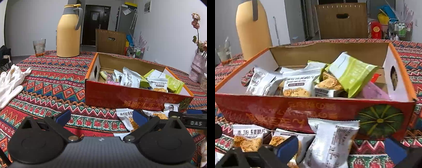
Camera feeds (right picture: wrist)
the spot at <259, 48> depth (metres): 0.58
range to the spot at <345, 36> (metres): 1.11
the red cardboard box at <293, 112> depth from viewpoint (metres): 0.18
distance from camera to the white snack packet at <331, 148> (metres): 0.15
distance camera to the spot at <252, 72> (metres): 0.34
